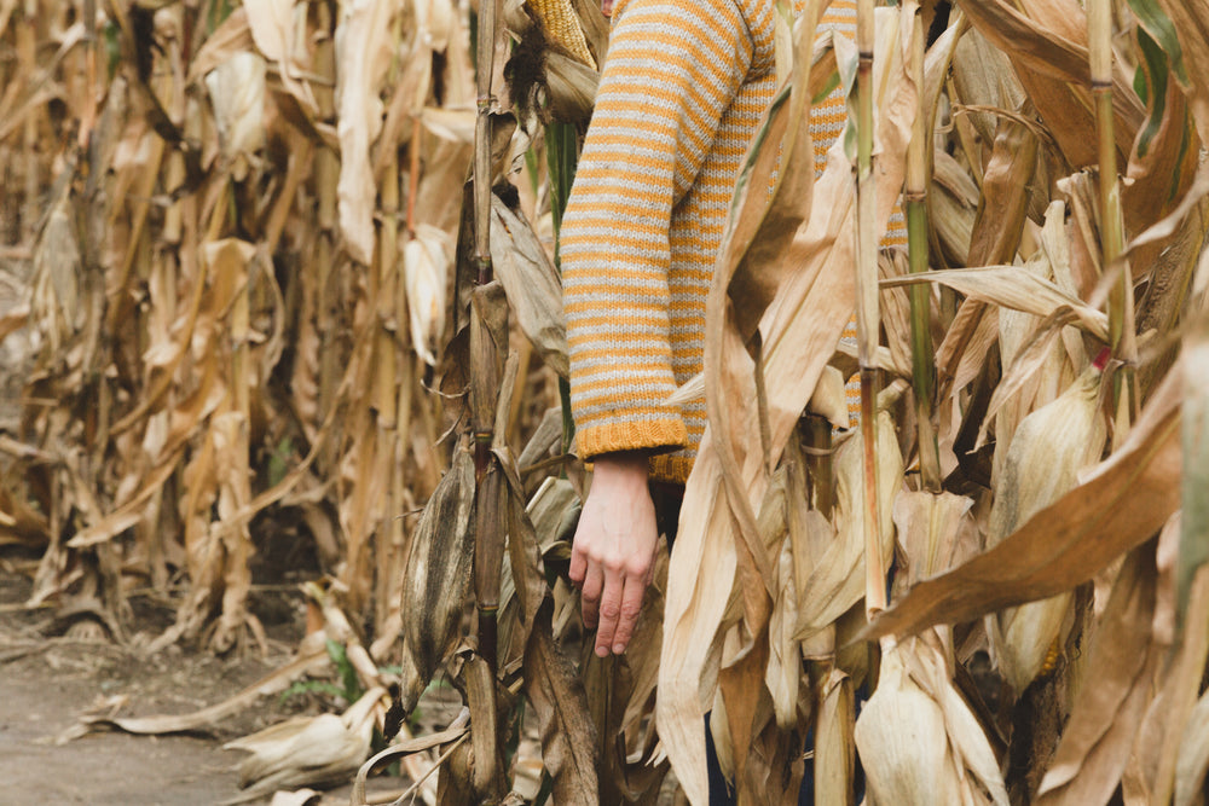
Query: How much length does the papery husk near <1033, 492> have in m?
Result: I'd say 0.25 metres.
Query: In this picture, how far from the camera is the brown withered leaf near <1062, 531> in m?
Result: The depth is 1.24 metres.
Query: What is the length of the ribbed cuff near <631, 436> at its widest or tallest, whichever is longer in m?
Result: 0.10 metres, roughly.
